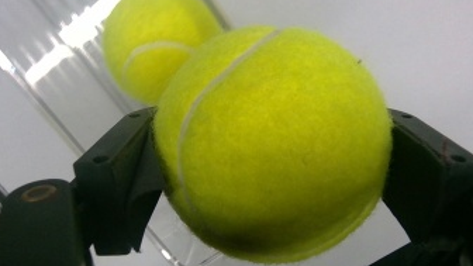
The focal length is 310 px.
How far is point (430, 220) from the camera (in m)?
0.080
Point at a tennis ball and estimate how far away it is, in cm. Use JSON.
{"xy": [272, 142], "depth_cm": 7.6}
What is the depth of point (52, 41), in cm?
20.6
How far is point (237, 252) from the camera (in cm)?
8.8
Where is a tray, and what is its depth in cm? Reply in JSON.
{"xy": [40, 83], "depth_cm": 21.2}
